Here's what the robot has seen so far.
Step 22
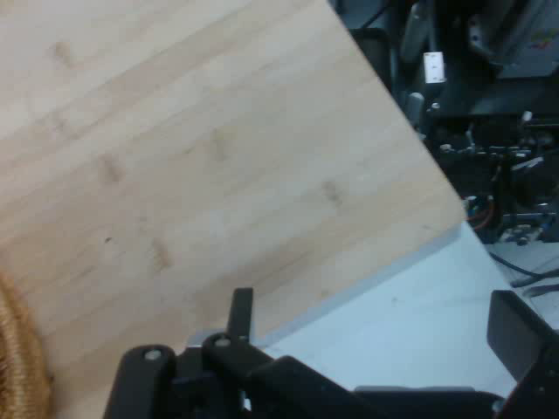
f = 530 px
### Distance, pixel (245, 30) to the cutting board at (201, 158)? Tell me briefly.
Looks like 9.7 centimetres.

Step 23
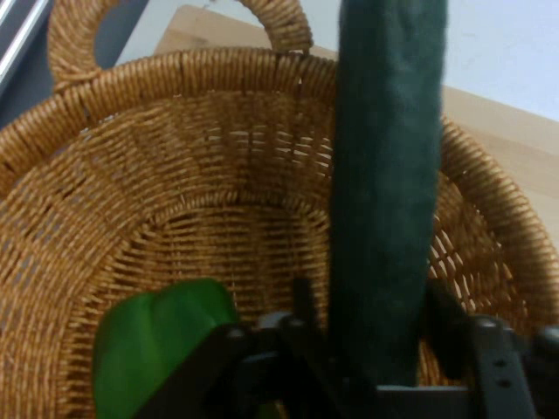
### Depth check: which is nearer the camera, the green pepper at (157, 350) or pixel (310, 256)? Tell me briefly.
It's the green pepper at (157, 350).

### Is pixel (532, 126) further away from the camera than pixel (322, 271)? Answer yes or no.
Yes.

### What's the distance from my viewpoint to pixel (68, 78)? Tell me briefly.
I'd estimate 22.6 centimetres.

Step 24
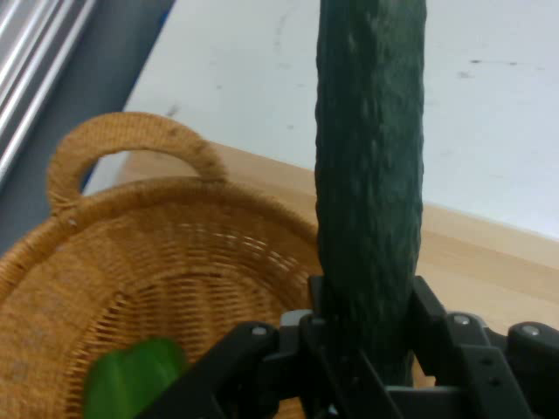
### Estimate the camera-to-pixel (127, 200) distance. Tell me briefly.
I'd estimate 34.1 centimetres.

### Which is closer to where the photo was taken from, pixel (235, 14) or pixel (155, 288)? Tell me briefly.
Pixel (155, 288) is closer.

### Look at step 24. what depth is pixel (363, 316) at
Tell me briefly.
15.2 centimetres.

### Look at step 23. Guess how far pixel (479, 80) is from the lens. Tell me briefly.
Its depth is about 33.9 centimetres.

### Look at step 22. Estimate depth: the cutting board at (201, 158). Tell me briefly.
Somewhere near 35.4 centimetres.

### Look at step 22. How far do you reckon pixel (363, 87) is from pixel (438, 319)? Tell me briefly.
Looks like 16.4 centimetres.

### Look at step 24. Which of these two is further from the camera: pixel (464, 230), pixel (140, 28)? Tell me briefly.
Pixel (140, 28) is farther.

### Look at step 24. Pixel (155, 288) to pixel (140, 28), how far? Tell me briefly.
Somewhere around 29.1 centimetres.

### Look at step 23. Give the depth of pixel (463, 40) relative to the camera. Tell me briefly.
Roughly 35.0 centimetres.

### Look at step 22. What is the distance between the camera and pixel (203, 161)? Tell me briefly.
35.4 centimetres.

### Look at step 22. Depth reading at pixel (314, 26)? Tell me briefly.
Somewhere near 36.7 centimetres.

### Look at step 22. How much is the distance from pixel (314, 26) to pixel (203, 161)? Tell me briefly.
I'd say 12.1 centimetres.

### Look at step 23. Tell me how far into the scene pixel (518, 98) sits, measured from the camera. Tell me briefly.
The camera is 33.2 centimetres from pixel (518, 98).

